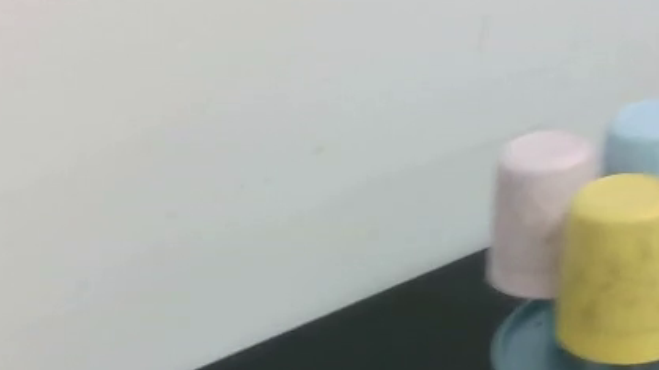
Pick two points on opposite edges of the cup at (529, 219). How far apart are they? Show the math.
True size ≈ 10.8 cm
Edges: (504, 292), (561, 130)
Size in the image = √((561 - 504)² + (292 - 130)²) = 172 px
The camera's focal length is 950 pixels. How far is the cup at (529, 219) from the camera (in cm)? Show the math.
Depth = focal length · true size / size in the image = 950 · 10.8 / 172 = 59.7 cm
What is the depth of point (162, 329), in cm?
68.7
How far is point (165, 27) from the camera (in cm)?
60.2
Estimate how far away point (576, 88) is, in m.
0.772
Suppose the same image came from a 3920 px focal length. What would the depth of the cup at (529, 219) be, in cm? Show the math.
Depth = focal length · true size / size in the image = 3920 · 10.8 / 172 = 246.1 cm
